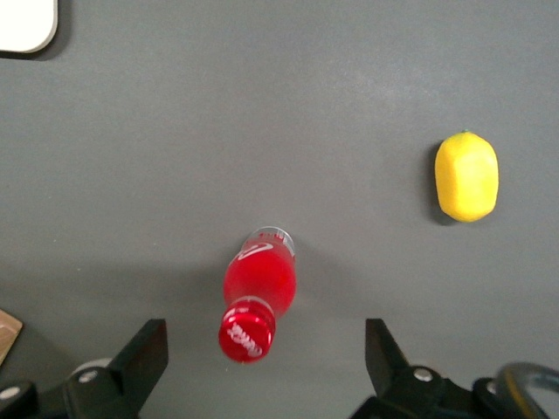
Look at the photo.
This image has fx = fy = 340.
Q1. If a zoomed-in crop is centered on the yellow lemon and I want it on the coke bottle at <260, 283> instead, which way do I slide the crop, right or left?
A1. Left.

Q2. If this photo were mirrored horizontally, would the yellow lemon appear to the right or left of the coke bottle at <260, 283>?
A2. Left.

